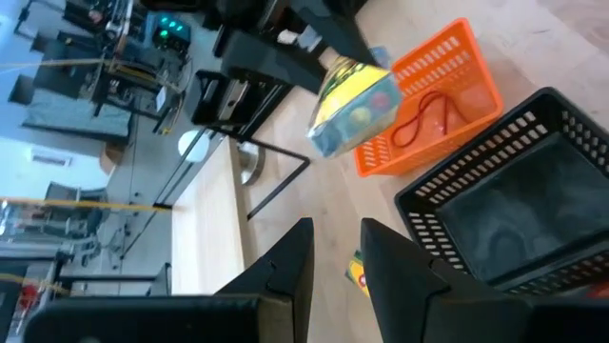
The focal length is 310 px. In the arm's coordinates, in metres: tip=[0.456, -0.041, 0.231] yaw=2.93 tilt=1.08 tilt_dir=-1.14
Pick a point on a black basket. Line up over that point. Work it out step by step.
Black basket: at (504, 212)
Where the gripper would land: (522, 274)
Error right in the picture ~ -0.006 m
Error up in the picture ~ 0.056 m
Picture right, in the arm's axes = (cos(yaw), sin(yaw)) = (cos(2.93), sin(2.93)) = (-0.978, 0.210)
Picture up, in the arm's axes = (-sin(yaw), cos(yaw)) = (-0.210, -0.978)
Move = error right * picture right + error up * picture up = -0.006 * (-0.978, 0.210) + 0.056 * (-0.210, -0.978) = (-0.006, -0.056) m
New position = tip + move = (0.456, -0.041) + (-0.006, -0.056) = (0.450, -0.097) m
Distance to move = sqrt((-0.006)**2 + (-0.056)**2) = 0.056 m
Lined up before moving (within 0.02 m)? 0.056 >= 0.02, so no
